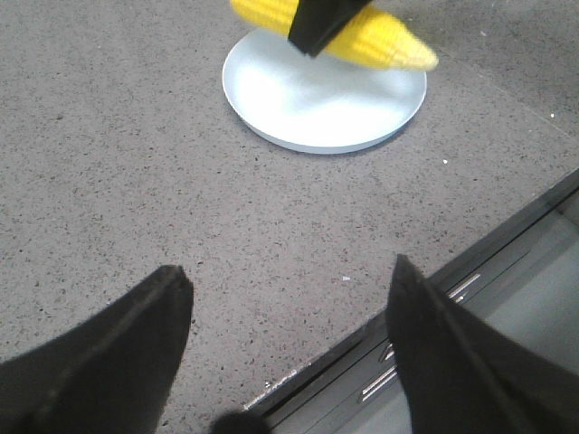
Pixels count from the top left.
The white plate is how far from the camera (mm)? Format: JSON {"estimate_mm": 401}
